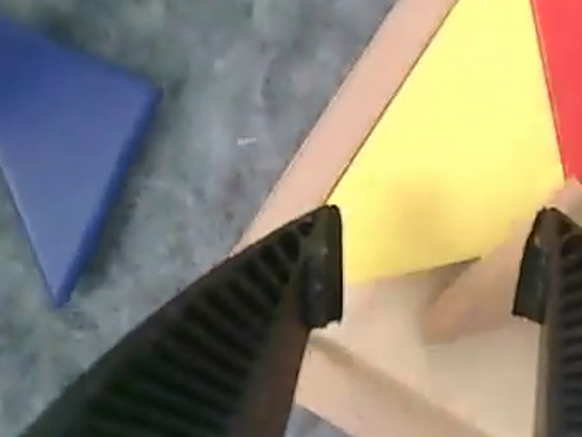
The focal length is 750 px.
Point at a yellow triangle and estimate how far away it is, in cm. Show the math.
Position in the image: (459, 162)
Opposite edges: (403, 85), (556, 185)
Apparent span = √((556 - 403)² + (185 - 85)²) = 183 px
Real span ≈ 4.1 cm
Distance from the camera = focal length × real span / apparent span = 750 × 4.1 / 183 = 16.8 cm
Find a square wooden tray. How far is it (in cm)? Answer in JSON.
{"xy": [448, 409], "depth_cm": 16.8}
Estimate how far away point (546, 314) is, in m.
0.103
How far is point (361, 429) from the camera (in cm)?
15.9
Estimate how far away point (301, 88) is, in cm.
16.7
